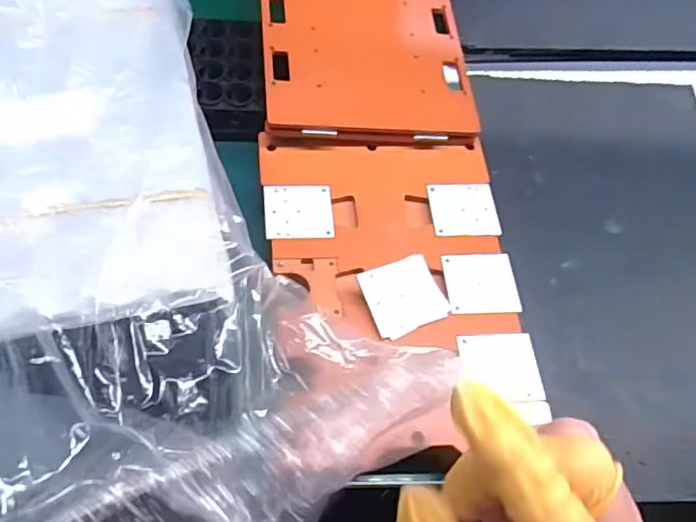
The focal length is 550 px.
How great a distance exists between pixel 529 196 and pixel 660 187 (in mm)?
109

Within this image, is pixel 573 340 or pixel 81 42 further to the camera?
pixel 573 340

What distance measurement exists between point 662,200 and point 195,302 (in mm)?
426

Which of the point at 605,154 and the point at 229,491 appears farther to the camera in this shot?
the point at 605,154

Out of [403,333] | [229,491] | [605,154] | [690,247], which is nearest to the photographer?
[229,491]

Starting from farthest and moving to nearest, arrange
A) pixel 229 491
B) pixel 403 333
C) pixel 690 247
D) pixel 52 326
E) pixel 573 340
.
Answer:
pixel 690 247, pixel 573 340, pixel 403 333, pixel 52 326, pixel 229 491

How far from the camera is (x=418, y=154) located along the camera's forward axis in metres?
0.434

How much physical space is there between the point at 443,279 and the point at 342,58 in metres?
0.193

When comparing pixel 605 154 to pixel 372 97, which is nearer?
pixel 372 97

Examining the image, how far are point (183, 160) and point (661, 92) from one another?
0.497 meters

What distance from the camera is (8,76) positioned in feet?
0.737

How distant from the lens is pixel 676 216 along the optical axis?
0.474 meters

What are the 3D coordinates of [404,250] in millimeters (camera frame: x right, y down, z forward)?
(37, -5, 390)

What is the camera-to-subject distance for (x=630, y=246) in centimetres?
45.4

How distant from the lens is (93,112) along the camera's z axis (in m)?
0.225

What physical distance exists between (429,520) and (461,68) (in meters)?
0.387

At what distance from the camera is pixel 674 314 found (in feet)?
1.408

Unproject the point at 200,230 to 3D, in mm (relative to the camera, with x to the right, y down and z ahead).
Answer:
(-58, -11, 210)

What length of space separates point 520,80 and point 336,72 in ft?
0.646

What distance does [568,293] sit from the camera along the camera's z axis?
0.424m

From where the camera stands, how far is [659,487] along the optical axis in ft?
1.230

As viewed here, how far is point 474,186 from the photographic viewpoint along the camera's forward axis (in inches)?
16.79

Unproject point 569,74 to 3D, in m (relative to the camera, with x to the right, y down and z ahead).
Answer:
(0.197, -0.166, 0.554)
